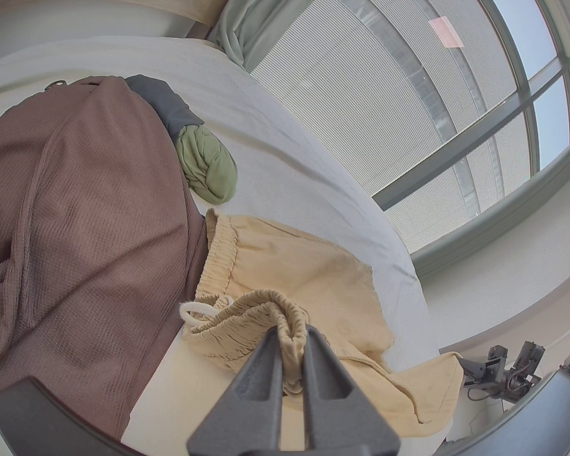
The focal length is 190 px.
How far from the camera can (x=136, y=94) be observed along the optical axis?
0.178m

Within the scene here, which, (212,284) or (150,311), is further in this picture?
(212,284)

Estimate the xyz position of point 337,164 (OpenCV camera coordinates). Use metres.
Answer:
(0.306, -0.371, 1.052)

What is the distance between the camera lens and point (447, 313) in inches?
54.24

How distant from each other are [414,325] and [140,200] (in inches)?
35.03

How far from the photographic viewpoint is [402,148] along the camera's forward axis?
1.162 meters

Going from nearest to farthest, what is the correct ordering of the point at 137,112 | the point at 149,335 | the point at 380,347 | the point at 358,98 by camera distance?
the point at 149,335, the point at 137,112, the point at 380,347, the point at 358,98

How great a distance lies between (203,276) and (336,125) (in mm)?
1236

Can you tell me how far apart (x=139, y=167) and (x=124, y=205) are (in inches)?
1.92

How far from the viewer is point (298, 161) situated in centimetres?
55.8

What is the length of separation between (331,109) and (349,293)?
3.621 feet

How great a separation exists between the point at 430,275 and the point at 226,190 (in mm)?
2195

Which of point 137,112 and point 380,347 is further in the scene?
point 380,347

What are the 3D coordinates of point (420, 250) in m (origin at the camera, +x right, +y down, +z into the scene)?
(1.263, 0.215, 1.533)

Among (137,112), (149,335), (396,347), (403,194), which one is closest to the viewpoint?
(149,335)

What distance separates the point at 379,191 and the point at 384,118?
0.569 meters

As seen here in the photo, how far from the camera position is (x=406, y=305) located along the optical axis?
0.648 metres

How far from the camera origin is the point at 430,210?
1.353 meters

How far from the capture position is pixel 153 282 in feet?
0.475

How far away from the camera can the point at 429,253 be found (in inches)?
57.89

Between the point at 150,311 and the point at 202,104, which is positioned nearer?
the point at 150,311

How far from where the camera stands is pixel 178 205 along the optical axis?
190mm

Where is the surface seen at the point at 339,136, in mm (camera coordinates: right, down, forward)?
(361, -603, 1153)
